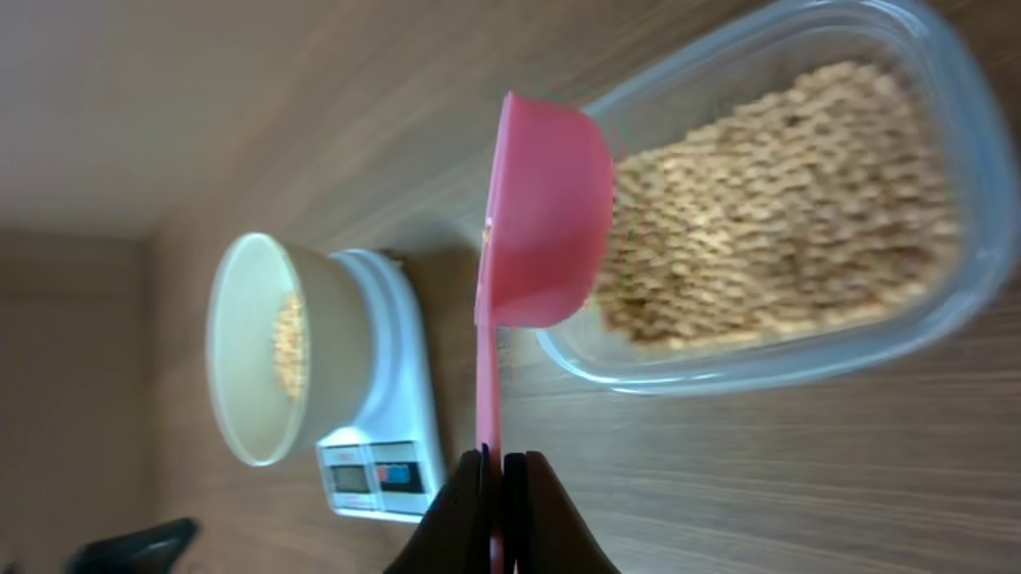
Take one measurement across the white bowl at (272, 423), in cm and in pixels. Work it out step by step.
Physical size ≈ 13.5 cm
Opposite edges: (289, 246), (289, 452)
Size in the image = 452 - 246 = 206 px
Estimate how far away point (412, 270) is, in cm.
41.3
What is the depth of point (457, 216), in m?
0.378
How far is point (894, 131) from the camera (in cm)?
17.2
